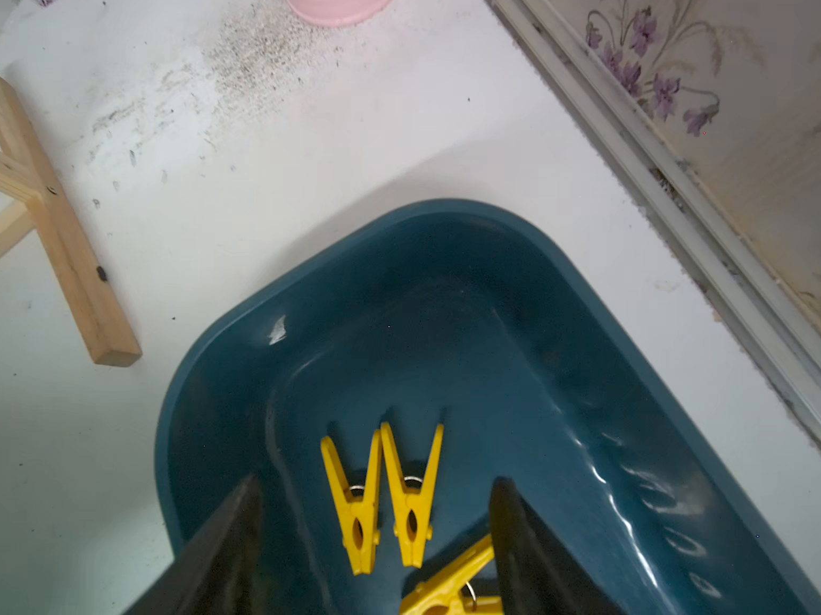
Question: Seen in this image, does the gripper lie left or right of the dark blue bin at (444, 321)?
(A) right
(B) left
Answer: B

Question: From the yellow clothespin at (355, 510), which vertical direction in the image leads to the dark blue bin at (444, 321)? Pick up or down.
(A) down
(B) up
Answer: B

